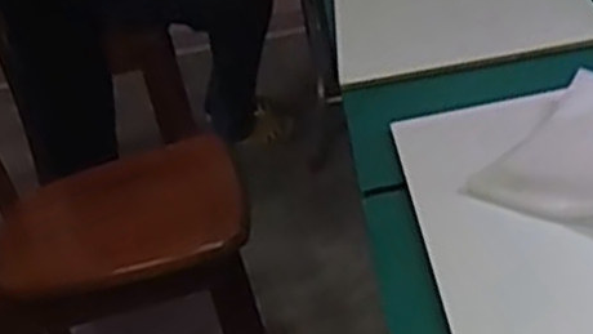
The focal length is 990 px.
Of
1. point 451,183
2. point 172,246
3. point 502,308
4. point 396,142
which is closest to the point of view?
point 502,308

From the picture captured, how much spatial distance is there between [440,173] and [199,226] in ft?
2.699

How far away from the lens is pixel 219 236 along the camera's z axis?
62.23 inches

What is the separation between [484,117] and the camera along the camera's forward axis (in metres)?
0.917

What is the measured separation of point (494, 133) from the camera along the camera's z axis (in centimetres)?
85.7

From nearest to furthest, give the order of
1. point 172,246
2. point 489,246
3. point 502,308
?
point 502,308 < point 489,246 < point 172,246

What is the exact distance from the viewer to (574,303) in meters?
0.628

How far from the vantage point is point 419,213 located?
30.84 inches

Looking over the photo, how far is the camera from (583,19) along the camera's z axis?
5.838ft

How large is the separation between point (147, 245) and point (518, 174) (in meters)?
0.941

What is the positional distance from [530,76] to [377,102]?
0.157 meters

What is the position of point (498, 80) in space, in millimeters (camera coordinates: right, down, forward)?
(203, -87, 982)

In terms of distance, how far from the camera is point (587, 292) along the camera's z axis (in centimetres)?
63.9

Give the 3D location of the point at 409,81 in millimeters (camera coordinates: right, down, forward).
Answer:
(119, -90, 1038)

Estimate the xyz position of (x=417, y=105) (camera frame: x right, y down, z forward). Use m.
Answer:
(0.119, -0.061, 0.970)

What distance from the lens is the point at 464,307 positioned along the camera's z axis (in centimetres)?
65.4

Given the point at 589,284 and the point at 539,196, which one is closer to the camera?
the point at 589,284

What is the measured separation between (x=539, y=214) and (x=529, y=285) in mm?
89

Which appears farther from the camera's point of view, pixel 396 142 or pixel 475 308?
pixel 396 142

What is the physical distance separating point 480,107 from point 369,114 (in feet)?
0.361

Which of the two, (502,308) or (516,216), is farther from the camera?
(516,216)

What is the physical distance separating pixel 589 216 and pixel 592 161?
0.216ft

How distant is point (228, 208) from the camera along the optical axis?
1.604 m
